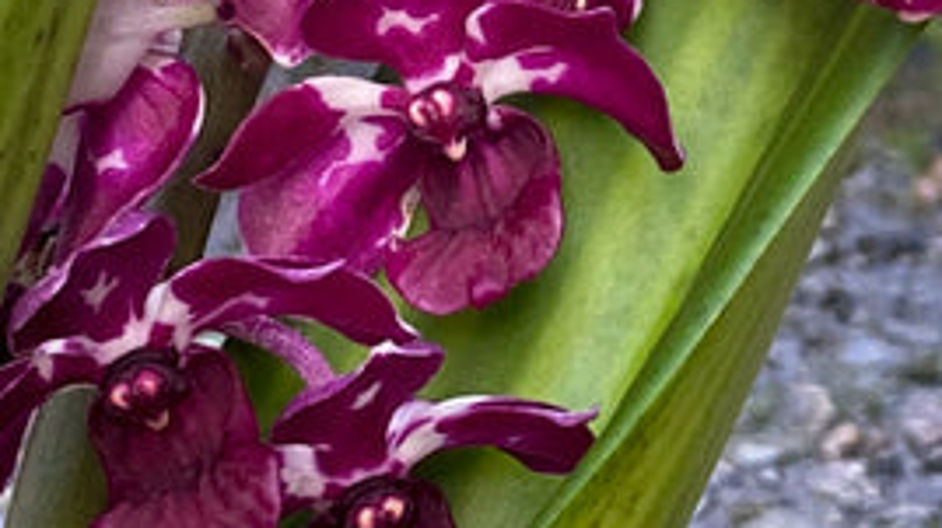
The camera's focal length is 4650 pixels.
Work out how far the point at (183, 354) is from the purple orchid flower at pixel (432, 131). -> about 2.2cm
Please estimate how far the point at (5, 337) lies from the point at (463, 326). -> about 3.0cm
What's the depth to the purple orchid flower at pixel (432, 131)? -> about 30.4cm
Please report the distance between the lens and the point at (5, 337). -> about 30.5cm
